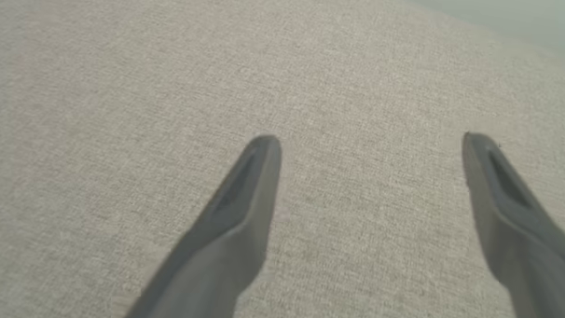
Question: Judge whether point (385, 37) lies more than 80 centimetres away from the camera. Yes or no?
Answer: No

Question: I need the actual distance from point (16, 263) to point (484, 194), not the on-screen one. Answer in cm. Reply in plain English.
Answer: My estimate is 17.2 centimetres.

Question: checking depth order, point (52, 78) or point (16, 263) nearer the camera? Reply in plain English.
Answer: Point (16, 263) is in front.

Question: Estimate the real-world distance between point (385, 37) and point (52, 78). Answer in cm. Reply in plain English.
Answer: Just about 21.9 centimetres.

Question: What's the distance from my viewpoint to point (125, 120) (cm)? Reply in plain English.
Answer: It's 24.2 centimetres away.

Question: Seen from the camera, which is farther off, point (62, 140) or point (484, 194)? Reply in plain English.
Answer: Point (62, 140) lies farther out.

Question: depth of point (416, 249)
Answer in cm. Reply in plain English.
Answer: It's 20.5 centimetres away.

Question: Could you tell me how far apart point (416, 249) and point (62, 140) really are (cm)? Reply in plain English.
Answer: About 16.7 centimetres, straight-line.

